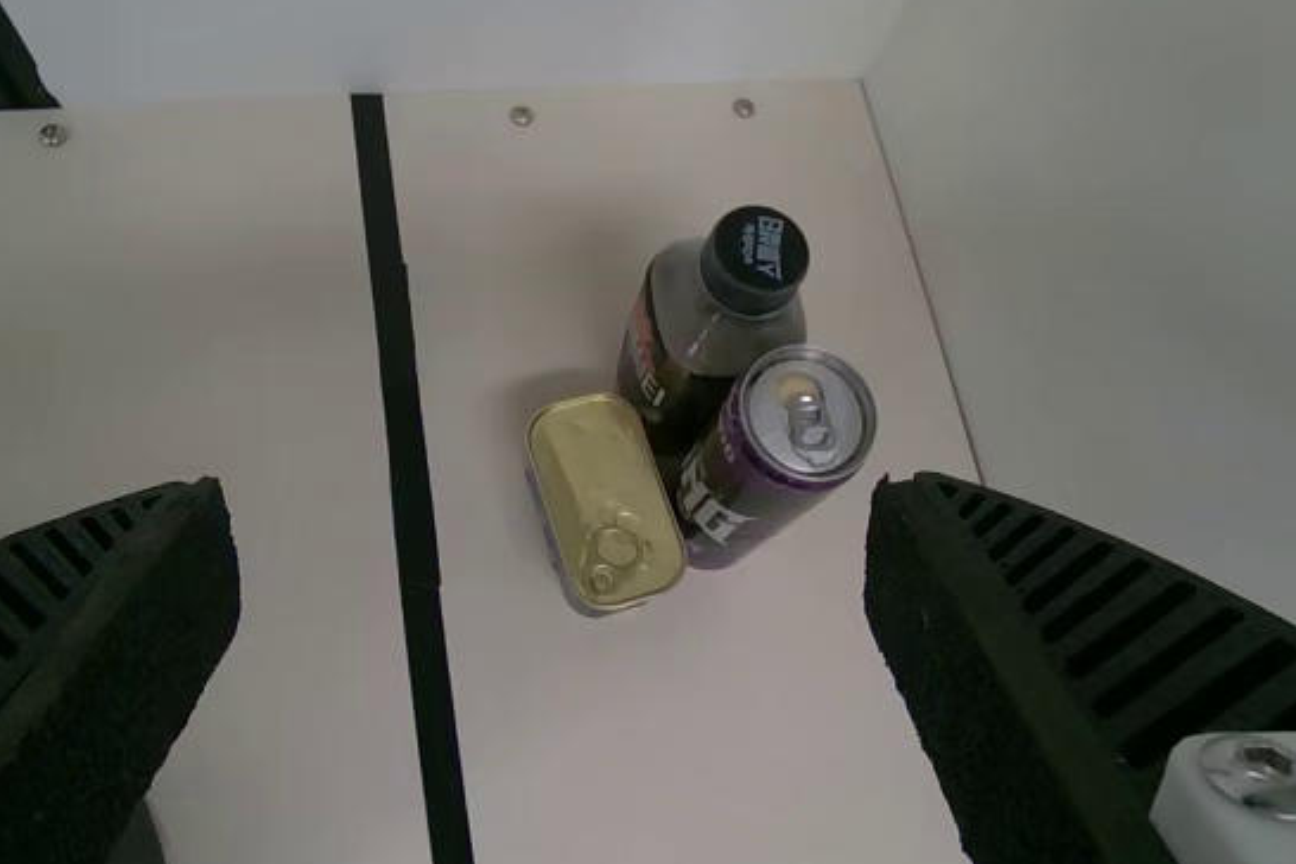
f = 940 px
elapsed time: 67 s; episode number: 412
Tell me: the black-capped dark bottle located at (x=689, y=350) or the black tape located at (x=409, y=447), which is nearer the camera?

black-capped dark bottle

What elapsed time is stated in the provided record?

67 s

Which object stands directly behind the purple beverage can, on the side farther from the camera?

A dark bottle

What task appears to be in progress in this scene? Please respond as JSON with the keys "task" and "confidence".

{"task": "a gripper approaching a group of containers, possibly to grasp them", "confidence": "moderate"}

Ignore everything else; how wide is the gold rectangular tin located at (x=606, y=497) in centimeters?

5.7

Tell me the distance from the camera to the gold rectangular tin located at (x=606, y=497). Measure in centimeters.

43.5

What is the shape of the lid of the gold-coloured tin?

Rectangular with rounded corners

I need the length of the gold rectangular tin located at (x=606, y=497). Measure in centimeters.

10.2

